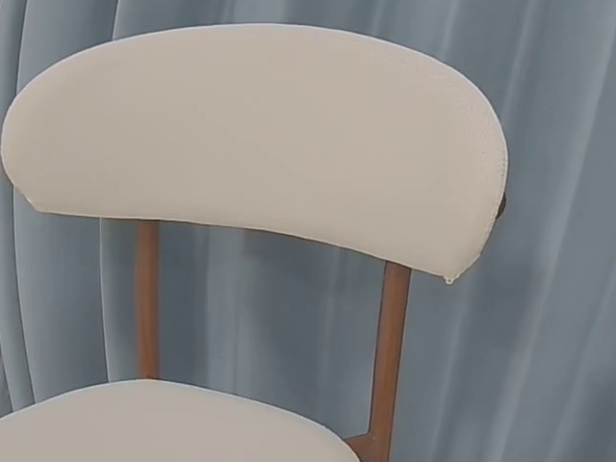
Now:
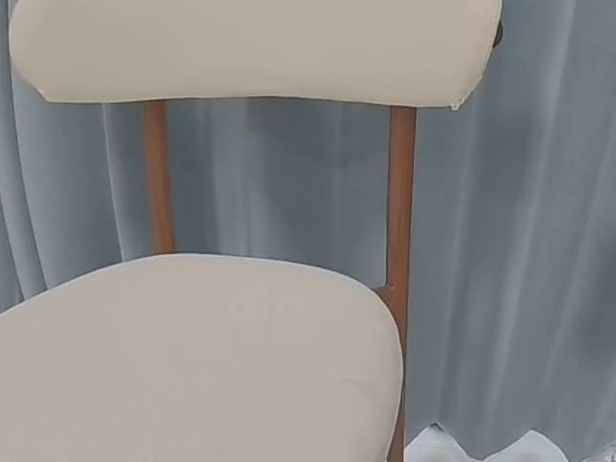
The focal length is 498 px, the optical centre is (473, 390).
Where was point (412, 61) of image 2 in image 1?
[409, 222]
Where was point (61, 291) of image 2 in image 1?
[36, 411]
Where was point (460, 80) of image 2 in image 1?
[458, 255]
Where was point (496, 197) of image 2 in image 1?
[490, 341]
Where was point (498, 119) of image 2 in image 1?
[496, 267]
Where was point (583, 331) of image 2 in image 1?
out of view
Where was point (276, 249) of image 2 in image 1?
[261, 378]
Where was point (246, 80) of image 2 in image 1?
[241, 214]
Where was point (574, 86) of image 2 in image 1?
[577, 236]
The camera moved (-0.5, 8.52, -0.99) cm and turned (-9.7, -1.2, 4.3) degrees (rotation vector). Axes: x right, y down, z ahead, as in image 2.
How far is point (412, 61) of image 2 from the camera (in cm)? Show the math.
Match in image 1: (409, 222)
Lens distortion: too large to triangulate
Depth ≈ 38.5 cm
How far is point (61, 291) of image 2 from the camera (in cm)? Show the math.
Match in image 1: (36, 411)
Lens distortion: too large to triangulate
Depth ≈ 40.3 cm
